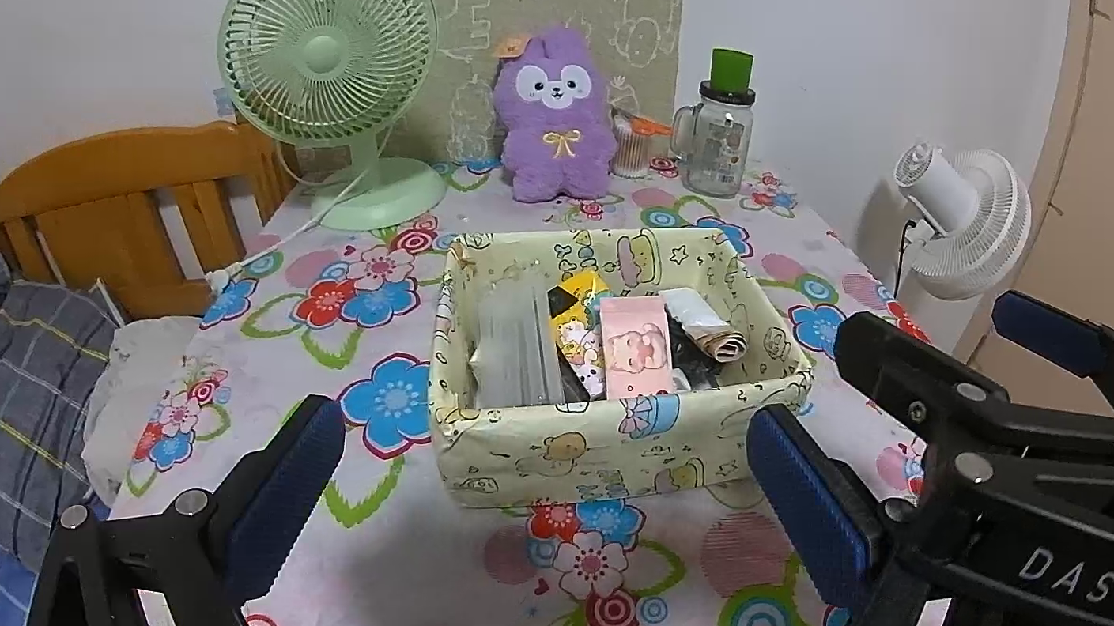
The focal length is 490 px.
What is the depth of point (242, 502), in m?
0.066
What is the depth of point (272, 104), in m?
0.392
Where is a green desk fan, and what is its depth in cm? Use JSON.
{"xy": [328, 31], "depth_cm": 36.2}
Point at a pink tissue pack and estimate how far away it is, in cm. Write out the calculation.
Location: (636, 323)
Endpoints: (603, 349), (669, 343)
Apparent size = √((669 − 603)² + (349 − 343)²) = 66 px
Actual size ≈ 3.9 cm
Depth = focal length × actual size ÷ apparent size = 490 × 3.9 ÷ 66 = 29.0 cm
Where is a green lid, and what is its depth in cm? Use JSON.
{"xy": [732, 66], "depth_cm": 51.4}
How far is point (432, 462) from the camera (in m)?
0.286
